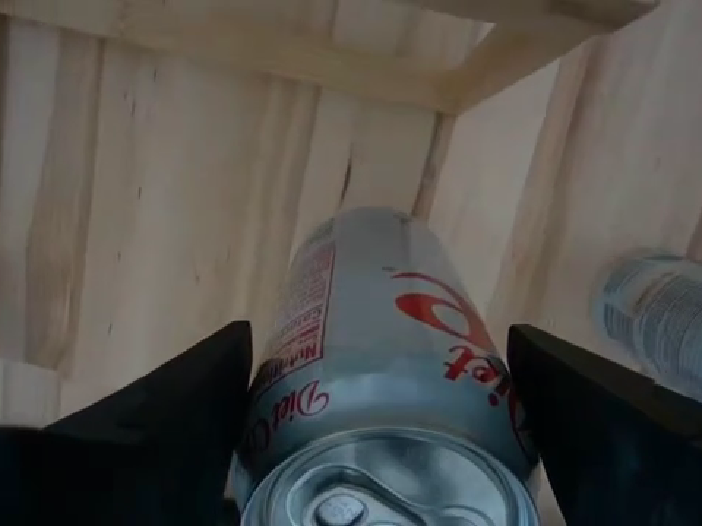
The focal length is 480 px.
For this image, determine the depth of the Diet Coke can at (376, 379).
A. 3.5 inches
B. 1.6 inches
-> A
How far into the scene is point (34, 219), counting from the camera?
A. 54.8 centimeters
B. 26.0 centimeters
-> B
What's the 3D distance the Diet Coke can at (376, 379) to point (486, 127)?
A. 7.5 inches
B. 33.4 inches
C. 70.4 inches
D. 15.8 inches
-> A
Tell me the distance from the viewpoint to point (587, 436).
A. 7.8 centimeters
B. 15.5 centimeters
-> A
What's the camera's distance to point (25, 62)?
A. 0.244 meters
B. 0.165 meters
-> A
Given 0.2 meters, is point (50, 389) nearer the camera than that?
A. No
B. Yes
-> A
